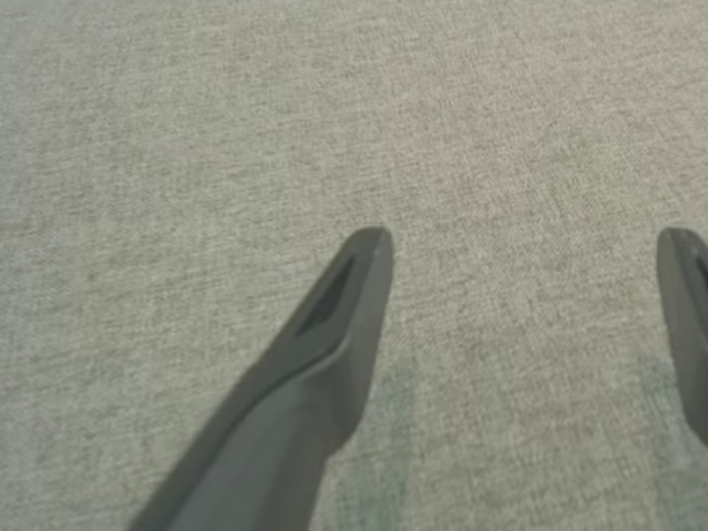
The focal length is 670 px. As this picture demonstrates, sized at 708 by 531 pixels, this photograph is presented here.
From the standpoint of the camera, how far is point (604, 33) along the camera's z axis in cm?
17.3

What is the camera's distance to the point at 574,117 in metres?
0.151

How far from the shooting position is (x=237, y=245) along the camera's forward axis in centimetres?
14.4

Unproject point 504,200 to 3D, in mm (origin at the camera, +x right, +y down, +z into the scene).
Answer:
(32, -14, 138)

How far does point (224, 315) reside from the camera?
0.133 meters

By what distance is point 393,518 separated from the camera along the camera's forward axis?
10.3 cm

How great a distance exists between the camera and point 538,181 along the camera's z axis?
140mm

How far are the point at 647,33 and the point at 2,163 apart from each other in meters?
0.168

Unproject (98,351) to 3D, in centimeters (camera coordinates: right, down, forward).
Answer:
(-4.4, 1.5, 13.3)

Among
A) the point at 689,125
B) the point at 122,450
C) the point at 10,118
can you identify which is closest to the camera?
the point at 122,450

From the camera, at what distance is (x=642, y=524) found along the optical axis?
0.094 m

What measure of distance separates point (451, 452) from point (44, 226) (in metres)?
0.102

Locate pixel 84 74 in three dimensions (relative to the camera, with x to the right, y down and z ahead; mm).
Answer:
(-73, -53, 200)

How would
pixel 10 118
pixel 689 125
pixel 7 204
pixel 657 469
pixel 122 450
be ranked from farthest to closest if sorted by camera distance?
1. pixel 10 118
2. pixel 7 204
3. pixel 689 125
4. pixel 122 450
5. pixel 657 469

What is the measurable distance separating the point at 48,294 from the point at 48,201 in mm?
28

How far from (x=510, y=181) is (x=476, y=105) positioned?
0.095 feet

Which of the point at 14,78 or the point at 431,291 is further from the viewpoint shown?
the point at 14,78

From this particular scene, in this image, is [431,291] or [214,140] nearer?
[431,291]

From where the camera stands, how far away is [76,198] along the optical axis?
6.39 inches

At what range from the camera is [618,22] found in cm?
17.6

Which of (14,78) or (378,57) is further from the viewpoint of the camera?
(14,78)

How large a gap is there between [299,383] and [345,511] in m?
0.032

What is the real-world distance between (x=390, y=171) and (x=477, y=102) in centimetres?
3.2
